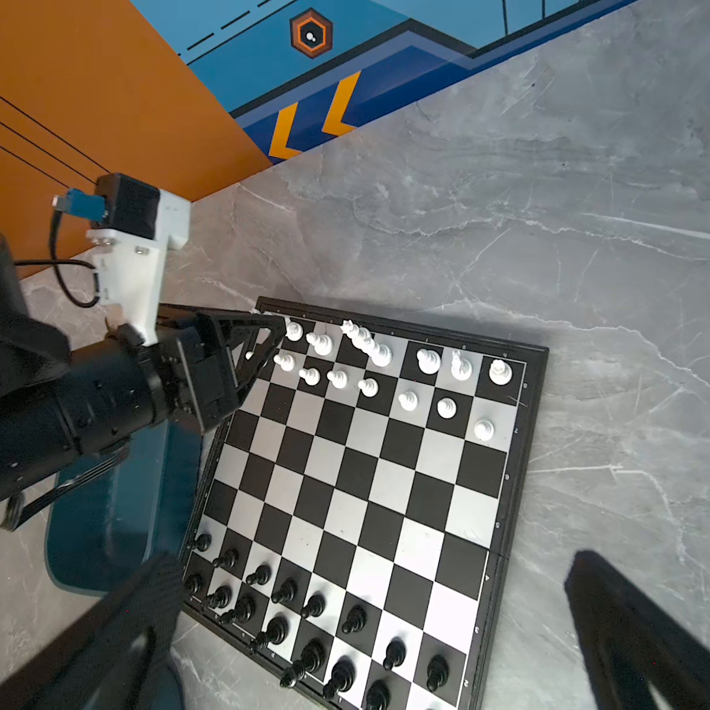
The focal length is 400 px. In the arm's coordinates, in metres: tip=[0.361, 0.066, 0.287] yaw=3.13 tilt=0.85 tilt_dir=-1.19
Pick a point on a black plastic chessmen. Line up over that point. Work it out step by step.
Black plastic chessmen: at (340, 684)
Going straight down, the gripper lands at: (494, 503)
Offset right in the picture ≈ -0.129 m
Offset up in the picture ≈ -0.127 m
Picture right, in the arm's axes = (cos(yaw), sin(yaw)) = (cos(3.13), sin(3.13)) = (-1.000, 0.012)
Picture up, in the arm's axes = (-sin(yaw), cos(yaw)) = (-0.012, -1.000)
Move = offset right × picture right + offset up × picture up = -0.129 × (-1.000, 0.012) + (-0.127) × (-0.012, -1.000) = (0.131, 0.125) m
Target = tip + move = (0.361, 0.066) + (0.131, 0.125) = (0.492, 0.191) m
Distance to move = √(0.131² + 0.125²) = 0.181 m
Lined up before the move (within 0.02 m)? 0.181 ≥ 0.02, so no
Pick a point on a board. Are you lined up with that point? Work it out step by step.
Board: at (360, 494)
Going straight down, the gripper lands at: (494, 503)
Offset right in the picture ≈ -0.117 m
Offset up in the picture ≈ 0.006 m
Picture right, in the arm's axes = (cos(yaw), sin(yaw)) = (cos(3.13), sin(3.13)) = (-1.000, 0.012)
Picture up, in the arm's axes = (-sin(yaw), cos(yaw)) = (-0.012, -1.000)
Move = offset right × picture right + offset up × picture up = -0.117 × (-1.000, 0.012) + 0.006 × (-0.012, -1.000) = (0.117, -0.007) m
Target = tip + move = (0.361, 0.066) + (0.117, -0.007) = (0.478, 0.059) m
Distance to move = √(0.117² + (-0.007)²) = 0.117 m
Lined up (within 0.02 m)? 0.117 ≥ 0.02, so no
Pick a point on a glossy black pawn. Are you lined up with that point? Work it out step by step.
Glossy black pawn: at (439, 667)
Going straight down, the gripper lands at: (494, 503)
Offset right in the picture ≈ -0.050 m
Offset up in the picture ≈ -0.109 m
Picture right, in the arm's axes = (cos(yaw), sin(yaw)) = (cos(3.13), sin(3.13)) = (-1.000, 0.012)
Picture up, in the arm's axes = (-sin(yaw), cos(yaw)) = (-0.012, -1.000)
Move = offset right × picture right + offset up × picture up = -0.050 × (-1.000, 0.012) + (-0.109) × (-0.012, -1.000) = (0.051, 0.108) m
Target = tip + move = (0.361, 0.066) + (0.051, 0.108) = (0.412, 0.174) m
Distance to move = √(0.051² + 0.108²) = 0.119 m
Lined up (within 0.02 m)? 0.119 ≥ 0.02, so no
